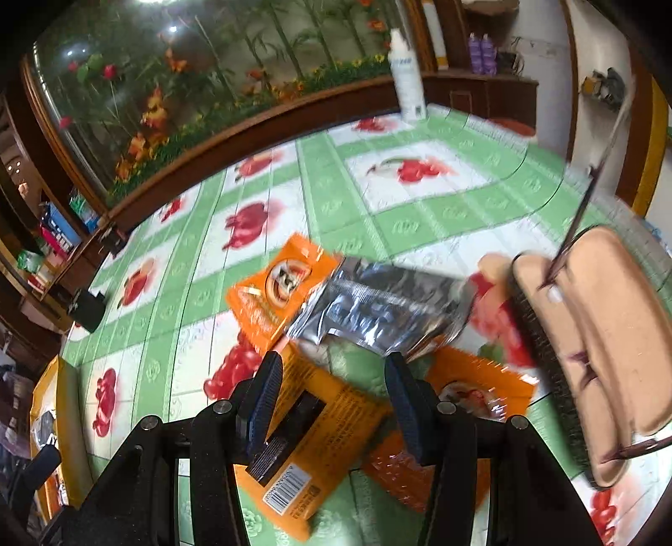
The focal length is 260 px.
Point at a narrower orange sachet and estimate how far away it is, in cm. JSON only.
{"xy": [264, 302], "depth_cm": 18.4}
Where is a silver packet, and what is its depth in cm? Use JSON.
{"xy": [386, 308], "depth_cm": 14.3}
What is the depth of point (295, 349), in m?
0.15
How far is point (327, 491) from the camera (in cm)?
9.9
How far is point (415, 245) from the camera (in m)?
0.20
